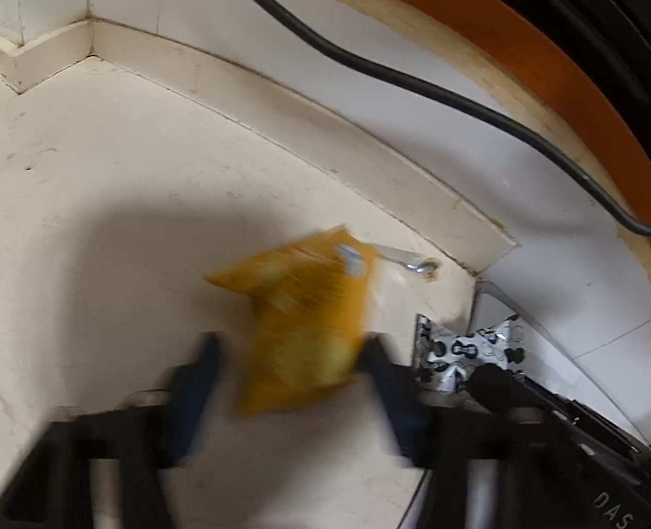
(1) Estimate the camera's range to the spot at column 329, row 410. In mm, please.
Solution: 129 millimetres
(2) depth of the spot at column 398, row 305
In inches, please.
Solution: 6.7 inches
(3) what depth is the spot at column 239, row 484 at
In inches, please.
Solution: 3.9 inches
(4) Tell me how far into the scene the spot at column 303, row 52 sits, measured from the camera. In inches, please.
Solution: 5.9 inches
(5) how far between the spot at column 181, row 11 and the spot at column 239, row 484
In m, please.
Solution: 0.275 metres
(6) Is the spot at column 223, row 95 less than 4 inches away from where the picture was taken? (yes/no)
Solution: no
